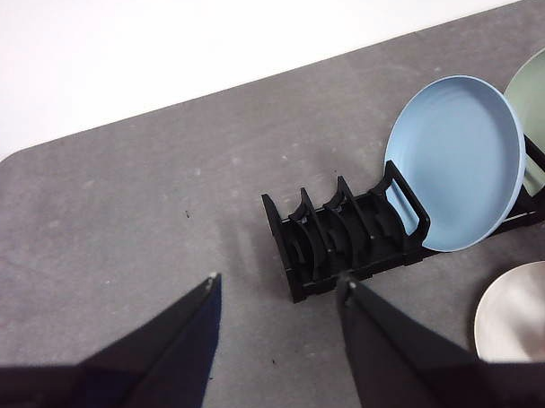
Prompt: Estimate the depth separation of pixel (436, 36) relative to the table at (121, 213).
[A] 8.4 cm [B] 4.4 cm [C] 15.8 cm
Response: C

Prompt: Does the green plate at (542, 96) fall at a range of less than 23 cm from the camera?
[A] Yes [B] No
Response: B

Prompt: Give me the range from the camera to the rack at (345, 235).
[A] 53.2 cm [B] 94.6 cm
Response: A

